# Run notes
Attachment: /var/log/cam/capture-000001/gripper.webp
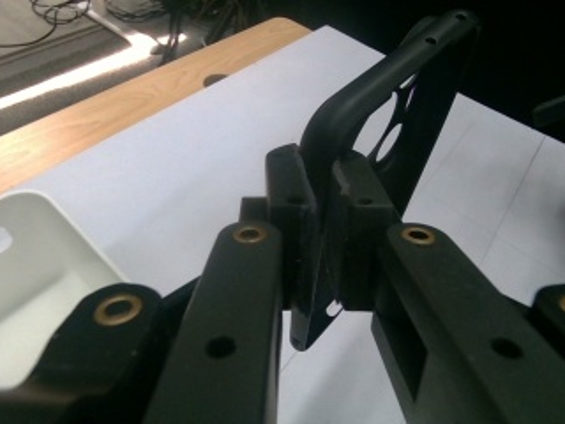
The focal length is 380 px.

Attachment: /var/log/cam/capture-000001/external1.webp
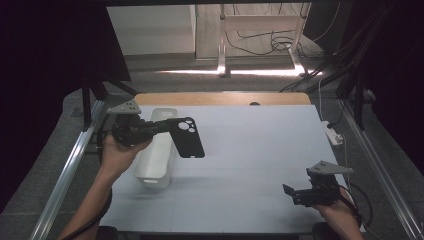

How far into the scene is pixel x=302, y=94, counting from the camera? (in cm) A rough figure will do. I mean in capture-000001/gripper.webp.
roughly 53 centimeters
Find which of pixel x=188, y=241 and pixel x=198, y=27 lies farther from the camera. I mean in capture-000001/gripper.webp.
pixel x=198, y=27
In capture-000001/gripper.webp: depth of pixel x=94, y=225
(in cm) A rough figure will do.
roughly 35 centimeters
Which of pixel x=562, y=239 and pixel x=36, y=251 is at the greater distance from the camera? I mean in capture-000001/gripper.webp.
pixel x=562, y=239
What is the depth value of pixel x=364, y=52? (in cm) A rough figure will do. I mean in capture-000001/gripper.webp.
roughly 63 centimeters
